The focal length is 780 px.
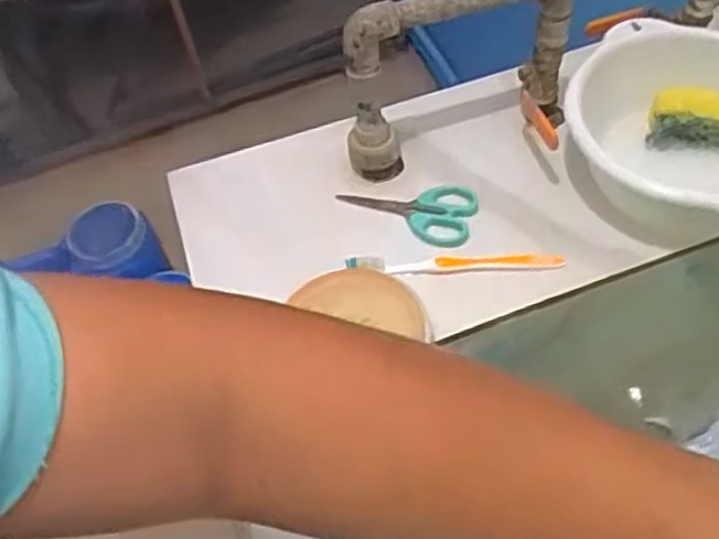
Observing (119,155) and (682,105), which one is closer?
(682,105)

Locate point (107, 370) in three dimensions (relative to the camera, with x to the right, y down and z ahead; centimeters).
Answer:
(-8.3, 3.3, 27.1)

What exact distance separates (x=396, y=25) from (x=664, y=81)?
0.834 feet

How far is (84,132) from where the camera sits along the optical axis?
1990 mm

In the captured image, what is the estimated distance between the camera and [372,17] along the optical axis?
572mm

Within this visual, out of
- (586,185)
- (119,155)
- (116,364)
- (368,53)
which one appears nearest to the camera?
(116,364)

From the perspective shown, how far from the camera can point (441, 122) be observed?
747 millimetres

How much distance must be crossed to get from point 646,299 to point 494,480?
41.9 centimetres

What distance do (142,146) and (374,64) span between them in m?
1.52

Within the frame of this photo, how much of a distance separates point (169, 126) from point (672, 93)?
1.57 metres

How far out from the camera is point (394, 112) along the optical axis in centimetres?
75.7

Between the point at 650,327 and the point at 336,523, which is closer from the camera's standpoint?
the point at 336,523

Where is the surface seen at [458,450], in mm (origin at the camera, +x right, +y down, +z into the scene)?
(38, 69, 306)

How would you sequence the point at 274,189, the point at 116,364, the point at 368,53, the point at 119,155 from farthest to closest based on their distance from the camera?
the point at 119,155 → the point at 274,189 → the point at 368,53 → the point at 116,364

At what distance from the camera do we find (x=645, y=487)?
320mm

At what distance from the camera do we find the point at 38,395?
254mm

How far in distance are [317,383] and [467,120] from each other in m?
0.50

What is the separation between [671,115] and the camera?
63.1 cm

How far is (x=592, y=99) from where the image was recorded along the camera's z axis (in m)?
0.68

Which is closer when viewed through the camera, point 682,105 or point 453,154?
point 682,105

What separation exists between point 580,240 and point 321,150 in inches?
10.03

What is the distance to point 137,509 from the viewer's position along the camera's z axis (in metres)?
0.29

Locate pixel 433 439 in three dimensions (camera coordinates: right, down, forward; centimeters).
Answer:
(2.9, 6.4, 30.3)
